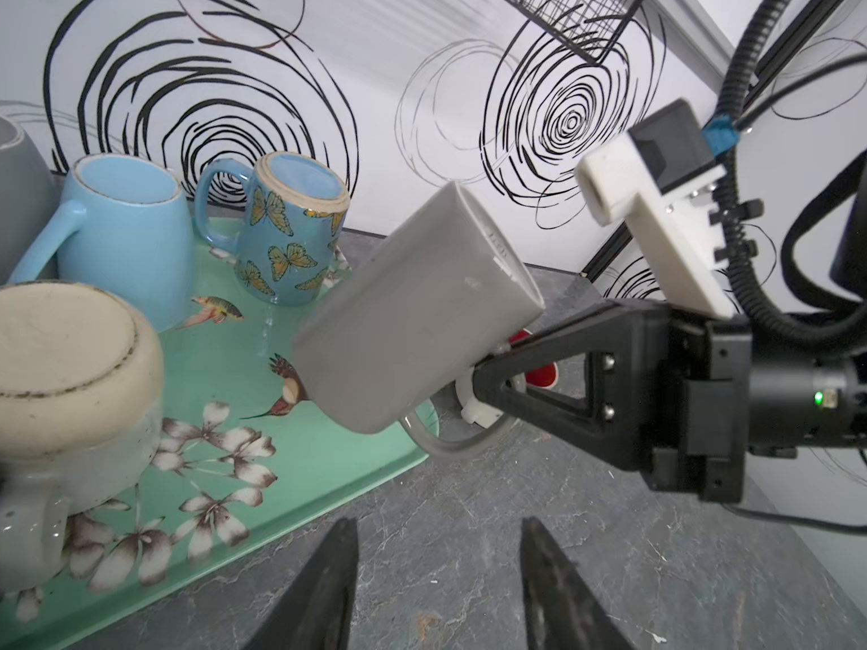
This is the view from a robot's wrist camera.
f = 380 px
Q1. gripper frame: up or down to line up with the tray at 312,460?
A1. down

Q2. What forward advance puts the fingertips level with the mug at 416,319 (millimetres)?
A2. 92 mm

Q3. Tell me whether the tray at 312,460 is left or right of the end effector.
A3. left

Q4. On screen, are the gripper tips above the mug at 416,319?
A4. no

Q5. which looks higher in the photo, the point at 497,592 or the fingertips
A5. the fingertips

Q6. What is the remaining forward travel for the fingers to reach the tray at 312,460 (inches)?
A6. 6.2 in

